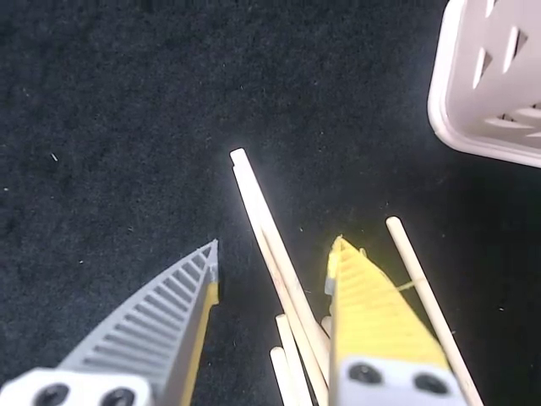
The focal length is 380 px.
[request] Please tell me the depth of the basket at (486, 85) as seen from the camera. Answer in centimetres. A rough figure will do. Format: JSON
[reply] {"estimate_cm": 13}
[request] Distance of the spot at (414, 129) from the lens (centimetres)? A rough figure will do. Format: JSON
[reply] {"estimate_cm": 17}
[request] Give the 3D distance separating the spot at (414, 129) and the basket at (486, 85). Answer in centimetres. A rough figure will do. Format: JSON
[reply] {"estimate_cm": 4}
[request] what depth is the spot at (135, 133) at
Answer in centimetres. A rough figure will do. Format: JSON
[reply] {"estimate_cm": 16}
[request] How far does the camera sit from the spot at (291, 347) (centimetres)? A rough figure will do. Format: JSON
[reply] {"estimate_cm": 16}
[request] If I'm looking through this camera, how far away is the spot at (429, 295) (centimetres)? A rough figure will do. Format: JSON
[reply] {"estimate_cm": 16}
[request] i need the depth for the spot at (254, 125)
Answer in centimetres. A rough figure will do. Format: JSON
[reply] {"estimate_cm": 16}
[request] Please compute the straight-line distance between the spot at (353, 200) and the spot at (254, 125). Answer in centimetres. A rough figure will do. Format: JSON
[reply] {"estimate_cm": 5}
